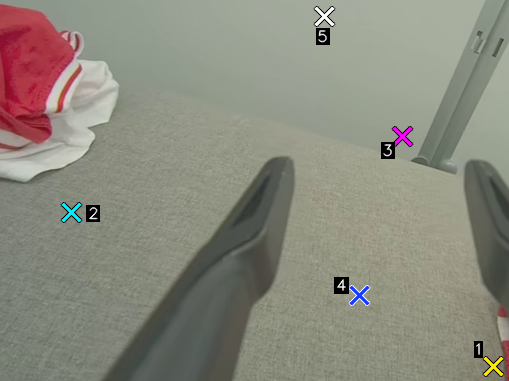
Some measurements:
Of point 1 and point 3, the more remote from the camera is point 3.
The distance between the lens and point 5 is 698 mm.
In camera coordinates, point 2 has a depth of 310 mm.
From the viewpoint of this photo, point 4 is 285 mm away.
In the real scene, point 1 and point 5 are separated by 606 mm, point to point.
